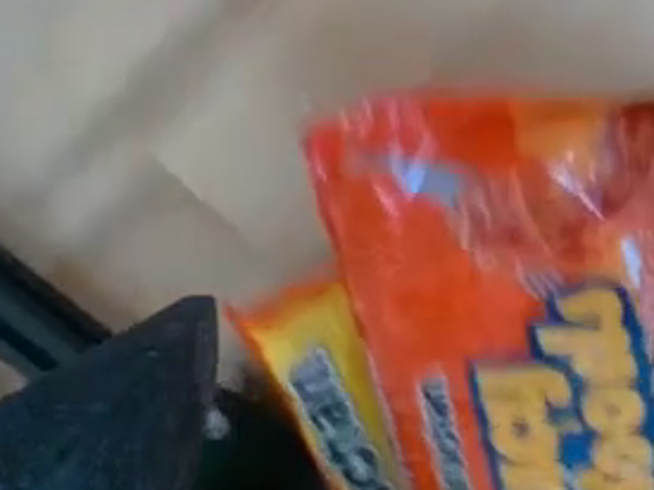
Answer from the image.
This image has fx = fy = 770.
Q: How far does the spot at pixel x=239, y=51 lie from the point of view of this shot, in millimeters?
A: 216 mm.
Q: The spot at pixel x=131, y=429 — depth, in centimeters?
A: 7.9 cm.
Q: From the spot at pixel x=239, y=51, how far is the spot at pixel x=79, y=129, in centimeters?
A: 5.3 cm.
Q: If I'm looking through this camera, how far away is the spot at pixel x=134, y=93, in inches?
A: 8.8 in.
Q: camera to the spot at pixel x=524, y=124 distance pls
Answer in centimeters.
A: 17.7 cm.
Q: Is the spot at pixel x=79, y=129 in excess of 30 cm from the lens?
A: No.
